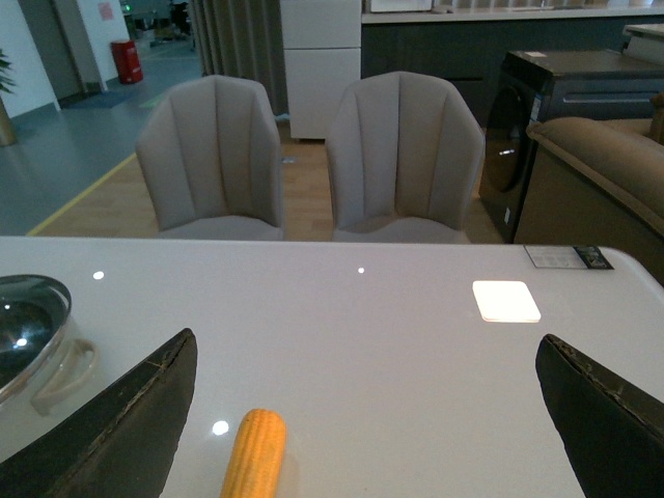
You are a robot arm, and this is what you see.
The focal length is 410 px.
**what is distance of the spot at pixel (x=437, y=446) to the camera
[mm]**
449

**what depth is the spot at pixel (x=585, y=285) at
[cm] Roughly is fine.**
70

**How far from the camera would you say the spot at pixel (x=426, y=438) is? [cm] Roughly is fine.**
46

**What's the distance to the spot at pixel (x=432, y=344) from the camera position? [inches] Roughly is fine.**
23

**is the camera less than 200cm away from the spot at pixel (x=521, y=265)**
yes

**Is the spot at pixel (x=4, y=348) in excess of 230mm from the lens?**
yes

